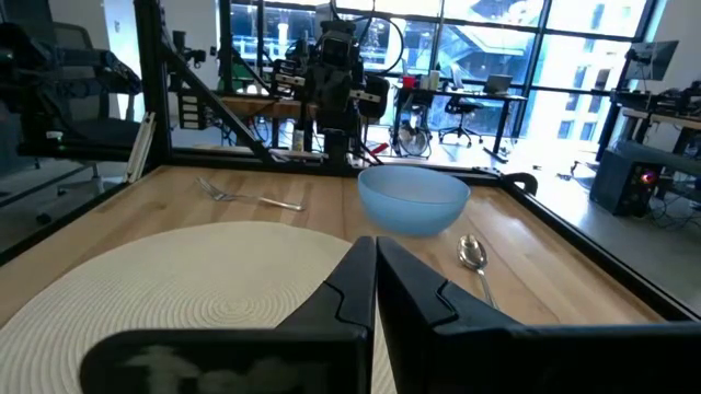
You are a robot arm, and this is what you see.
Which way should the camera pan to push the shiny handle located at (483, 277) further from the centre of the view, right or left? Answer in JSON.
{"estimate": "left"}
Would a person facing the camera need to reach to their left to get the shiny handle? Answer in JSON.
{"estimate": "yes"}
